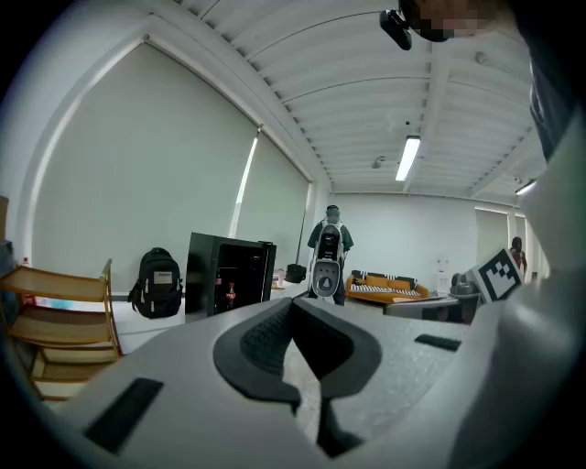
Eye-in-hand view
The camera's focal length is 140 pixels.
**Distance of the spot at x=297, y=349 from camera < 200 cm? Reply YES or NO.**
YES

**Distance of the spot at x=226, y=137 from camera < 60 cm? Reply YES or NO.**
NO

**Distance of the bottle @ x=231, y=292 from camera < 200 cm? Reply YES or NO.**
YES

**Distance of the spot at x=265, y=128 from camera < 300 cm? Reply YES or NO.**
YES

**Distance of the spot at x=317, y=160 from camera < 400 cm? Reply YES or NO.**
YES

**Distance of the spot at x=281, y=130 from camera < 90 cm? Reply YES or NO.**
NO

